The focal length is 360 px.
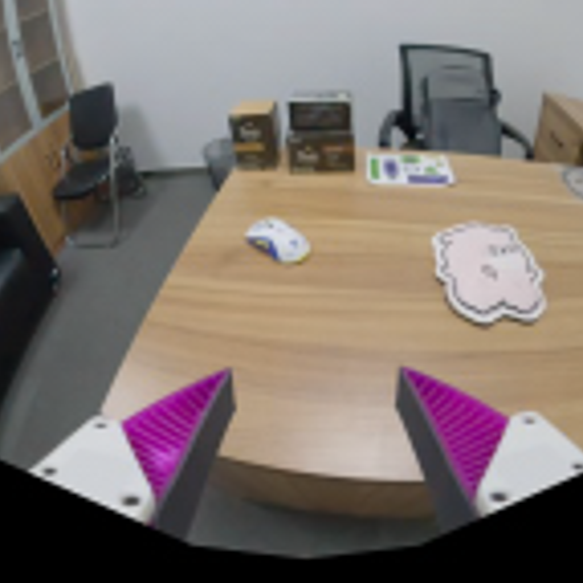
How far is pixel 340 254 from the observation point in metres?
0.474

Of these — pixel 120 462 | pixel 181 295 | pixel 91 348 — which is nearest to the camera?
pixel 120 462

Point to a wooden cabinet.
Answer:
(6, 75)

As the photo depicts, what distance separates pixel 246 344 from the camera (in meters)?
0.400

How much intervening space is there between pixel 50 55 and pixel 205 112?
117.2 centimetres

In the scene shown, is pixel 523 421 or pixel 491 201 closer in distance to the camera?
pixel 523 421

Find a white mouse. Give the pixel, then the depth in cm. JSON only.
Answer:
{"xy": [279, 238], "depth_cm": 48.7}

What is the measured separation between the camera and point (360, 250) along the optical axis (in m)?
0.472

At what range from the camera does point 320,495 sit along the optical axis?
37.0 cm

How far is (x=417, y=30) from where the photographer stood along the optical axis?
131.5 cm

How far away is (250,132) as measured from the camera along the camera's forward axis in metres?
0.620

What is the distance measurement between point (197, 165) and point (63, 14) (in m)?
1.503

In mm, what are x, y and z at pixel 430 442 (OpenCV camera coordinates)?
(45, 53, 107)

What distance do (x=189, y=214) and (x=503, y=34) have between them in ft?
6.534

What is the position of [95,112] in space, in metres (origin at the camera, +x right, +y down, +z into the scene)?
(-1.138, -0.965, 1.615)

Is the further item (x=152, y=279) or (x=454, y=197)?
(x=152, y=279)

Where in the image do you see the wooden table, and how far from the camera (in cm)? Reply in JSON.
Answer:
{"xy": [340, 352], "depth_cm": 37.6}

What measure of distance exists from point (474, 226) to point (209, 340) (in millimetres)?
394

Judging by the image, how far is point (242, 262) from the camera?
19.28 inches

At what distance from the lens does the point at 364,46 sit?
1447mm
